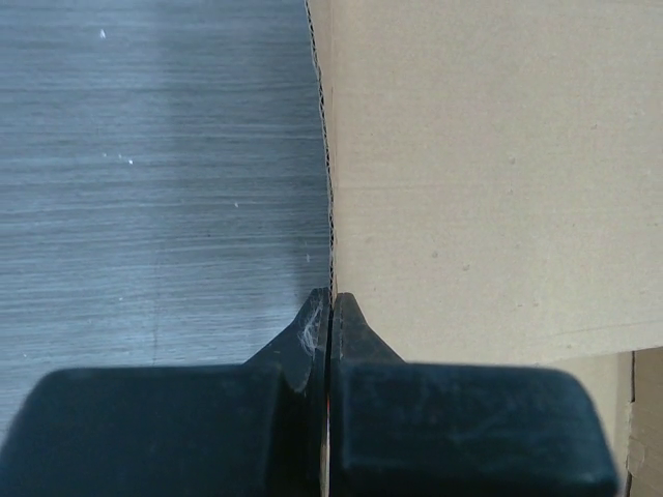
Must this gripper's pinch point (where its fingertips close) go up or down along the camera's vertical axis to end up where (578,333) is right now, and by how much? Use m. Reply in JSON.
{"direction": "down", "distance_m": 0.041}

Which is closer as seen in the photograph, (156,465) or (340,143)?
(156,465)

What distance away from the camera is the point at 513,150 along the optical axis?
10.07 inches

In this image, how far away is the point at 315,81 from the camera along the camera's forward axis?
0.818 feet

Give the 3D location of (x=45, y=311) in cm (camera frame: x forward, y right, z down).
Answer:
(24.0, -17.1, 3.6)

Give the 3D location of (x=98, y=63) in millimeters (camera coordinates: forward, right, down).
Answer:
(230, -133, -107)

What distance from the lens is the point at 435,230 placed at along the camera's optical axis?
25.2 centimetres

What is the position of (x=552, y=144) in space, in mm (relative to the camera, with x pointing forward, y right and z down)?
(260, 143, -69)

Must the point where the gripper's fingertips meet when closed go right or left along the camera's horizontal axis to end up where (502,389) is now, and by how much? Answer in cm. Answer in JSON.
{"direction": "right", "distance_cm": 1.6}

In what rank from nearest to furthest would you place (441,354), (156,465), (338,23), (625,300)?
(156,465)
(338,23)
(441,354)
(625,300)

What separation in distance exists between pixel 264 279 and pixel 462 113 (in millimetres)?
160

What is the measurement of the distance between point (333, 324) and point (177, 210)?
0.171 meters

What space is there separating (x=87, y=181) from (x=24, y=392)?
134mm

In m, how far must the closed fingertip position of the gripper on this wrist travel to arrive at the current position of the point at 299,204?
0.118

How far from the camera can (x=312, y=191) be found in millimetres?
257

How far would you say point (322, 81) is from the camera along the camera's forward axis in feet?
0.778

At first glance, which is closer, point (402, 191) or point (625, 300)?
point (402, 191)

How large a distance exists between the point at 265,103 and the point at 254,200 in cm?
5.9

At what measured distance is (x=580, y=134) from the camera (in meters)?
0.263

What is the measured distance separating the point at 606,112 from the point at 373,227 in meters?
0.175

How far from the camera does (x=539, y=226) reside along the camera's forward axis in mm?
264

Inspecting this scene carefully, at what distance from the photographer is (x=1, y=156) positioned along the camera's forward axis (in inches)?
8.94

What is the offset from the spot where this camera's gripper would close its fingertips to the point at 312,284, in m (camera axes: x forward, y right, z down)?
(0.114, -0.010, 0.005)

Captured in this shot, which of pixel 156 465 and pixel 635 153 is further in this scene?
pixel 635 153

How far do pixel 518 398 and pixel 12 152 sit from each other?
28.5cm

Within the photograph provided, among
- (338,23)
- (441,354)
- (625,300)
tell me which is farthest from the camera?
(625,300)

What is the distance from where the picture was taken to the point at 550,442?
31 mm
